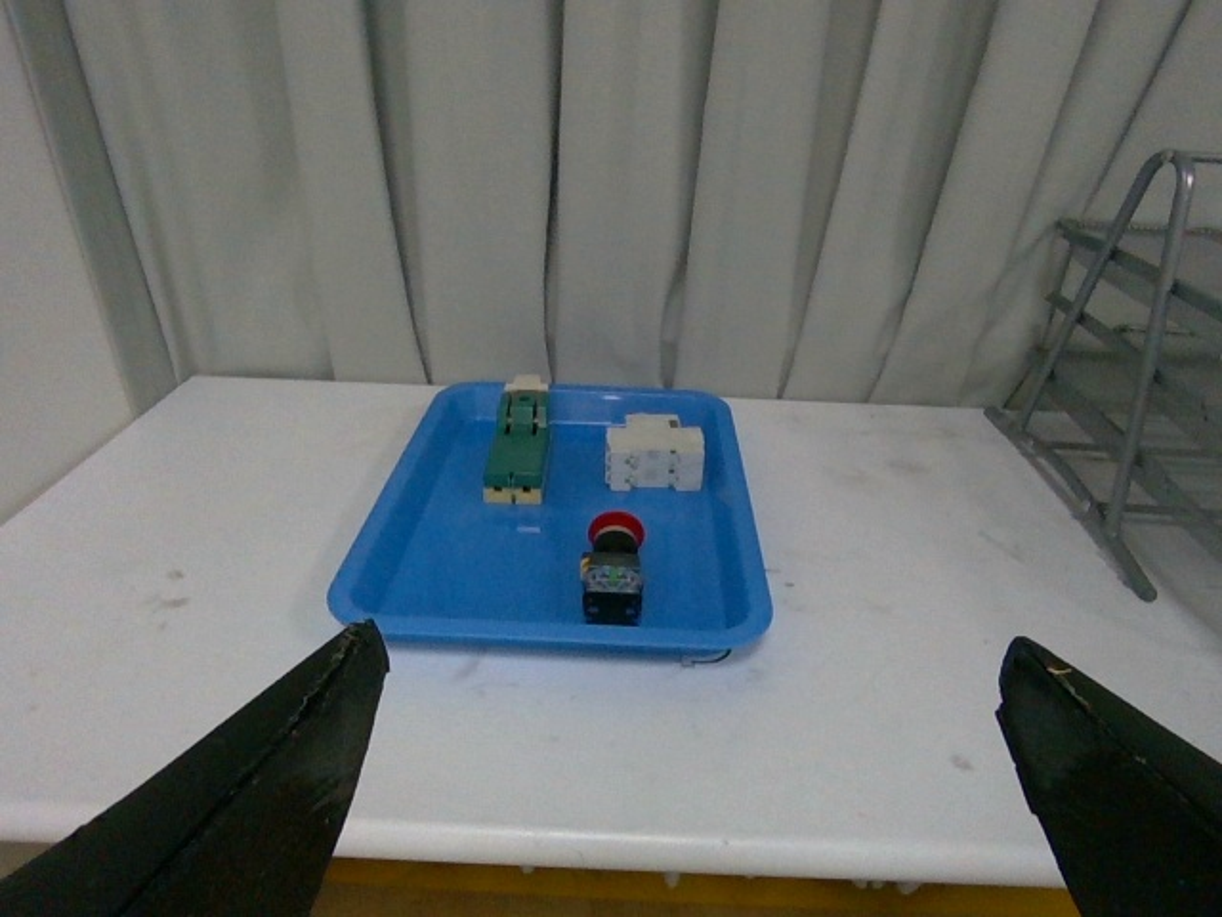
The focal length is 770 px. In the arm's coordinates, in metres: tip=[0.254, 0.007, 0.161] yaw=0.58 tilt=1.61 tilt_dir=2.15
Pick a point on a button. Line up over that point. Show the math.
Button: at (615, 566)
Spot straight below the gripper: below the picture
Gap right in the picture ≈ 0.003 m
Gap up in the picture ≈ 0.313 m
Picture right, in the arm's axes = (cos(yaw), sin(yaw)) = (cos(0.58), sin(0.58)) = (0.836, 0.548)
Picture up, in the arm's axes = (-sin(yaw), cos(yaw)) = (-0.548, 0.836)
Move = gap right * picture right + gap up * picture up = 0.003 * (0.836, 0.548) + 0.313 * (-0.548, 0.836) = (-0.169, 0.263) m
Goal = tip + move = (0.254, 0.007) + (-0.169, 0.263) = (0.085, 0.270) m
Length of the move = sqrt((-0.169)^2 + 0.263^2) = 0.313 m
Lined up to begin with (within 0.02 m)? 0.313 >= 0.02, so no
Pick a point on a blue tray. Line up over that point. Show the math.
Blue tray: at (461, 553)
Spot straight below the gripper: below the picture
Gap right in the picture ≈ -0.104 m
Gap up in the picture ≈ 0.367 m
Picture right, in the arm's axes = (cos(yaw), sin(yaw)) = (cos(0.58), sin(0.58)) = (0.836, 0.548)
Picture up, in the arm's axes = (-sin(yaw), cos(yaw)) = (-0.548, 0.836)
Move = gap right * picture right + gap up * picture up = -0.104 * (0.836, 0.548) + 0.367 * (-0.548, 0.836) = (-0.288, 0.250) m
Goal = tip + move = (0.254, 0.007) + (-0.288, 0.250) = (-0.034, 0.257) m
Length of the move = sqrt((-0.288)^2 + 0.250^2) = 0.381 m
Lined up to begin with (within 0.02 m)? 0.381 >= 0.02, so no
